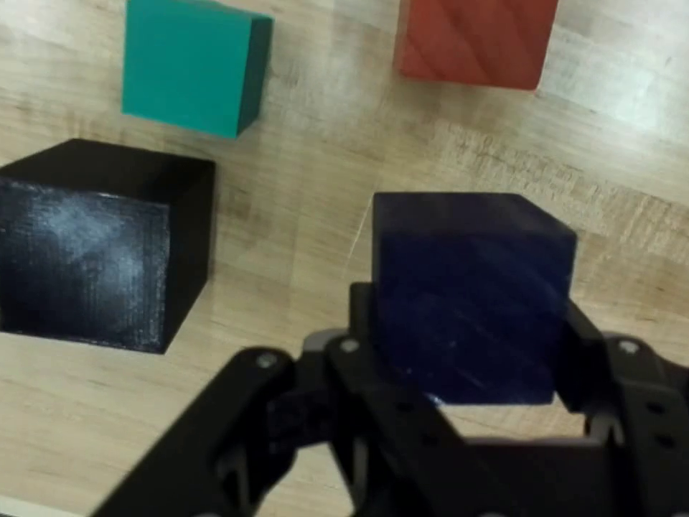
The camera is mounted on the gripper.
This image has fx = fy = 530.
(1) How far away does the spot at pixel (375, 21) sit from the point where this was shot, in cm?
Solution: 22.6
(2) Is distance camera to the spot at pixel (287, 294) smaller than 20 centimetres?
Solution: no
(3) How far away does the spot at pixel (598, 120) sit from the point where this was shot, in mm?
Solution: 237
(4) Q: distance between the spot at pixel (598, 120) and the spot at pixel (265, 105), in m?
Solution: 0.152
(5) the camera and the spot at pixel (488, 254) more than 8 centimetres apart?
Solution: yes
